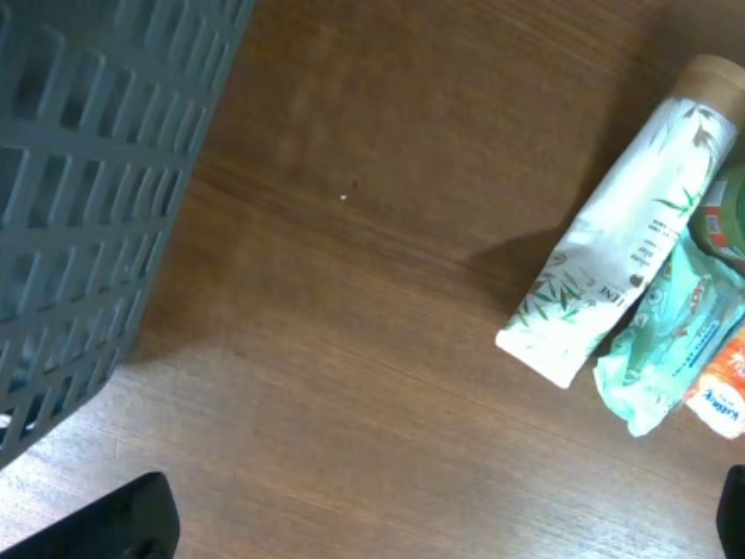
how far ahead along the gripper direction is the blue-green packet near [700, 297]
Around 0.23 m

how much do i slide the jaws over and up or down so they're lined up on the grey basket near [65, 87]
0.12 m left / 0.06 m up

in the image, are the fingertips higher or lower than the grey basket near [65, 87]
Lower

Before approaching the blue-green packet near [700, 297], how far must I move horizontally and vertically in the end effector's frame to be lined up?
0.15 m right / 0.07 m down

